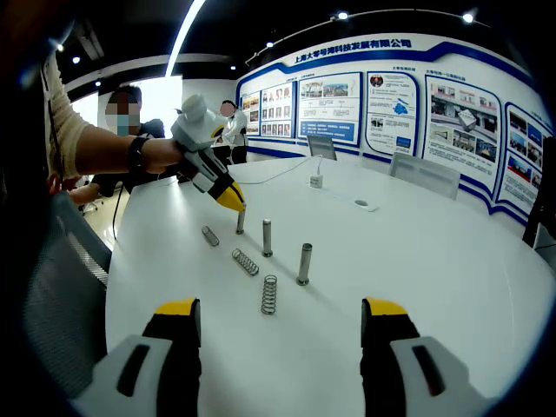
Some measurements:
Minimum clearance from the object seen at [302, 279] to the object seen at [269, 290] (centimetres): 2.4
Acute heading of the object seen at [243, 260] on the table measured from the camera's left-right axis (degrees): 49
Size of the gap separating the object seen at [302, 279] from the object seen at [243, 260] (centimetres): 5.2
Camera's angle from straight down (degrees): 66
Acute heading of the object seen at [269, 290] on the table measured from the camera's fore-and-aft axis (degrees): 2
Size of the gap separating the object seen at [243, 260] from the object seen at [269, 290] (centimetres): 1.5
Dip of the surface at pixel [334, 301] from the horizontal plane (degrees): 0
